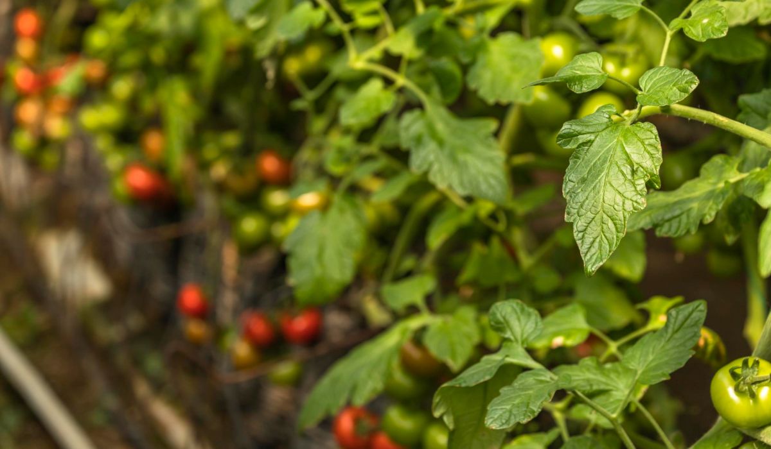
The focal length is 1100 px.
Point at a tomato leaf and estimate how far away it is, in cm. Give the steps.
Location: (606, 179)
Opposite edges: (590, 272), (613, 108)
Apparent span = √((613 - 590)² + (272 - 108)²) = 166 px
Actual span ≈ 9.7 cm
Depth = focal length × actual span / apparent span = 1100 × 9.7 / 166 = 64.3 cm
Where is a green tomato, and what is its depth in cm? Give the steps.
Location: (624, 67)
Opposite edges: (613, 92), (632, 46)
Apparent span = √((632 - 613)² + (92 - 46)²) = 50 px
Actual span ≈ 3.8 cm
Depth = focal length × actual span / apparent span = 1100 × 3.8 / 50 = 83.6 cm
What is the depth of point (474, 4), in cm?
91.2
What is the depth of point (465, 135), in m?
0.869
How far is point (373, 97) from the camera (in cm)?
89.1
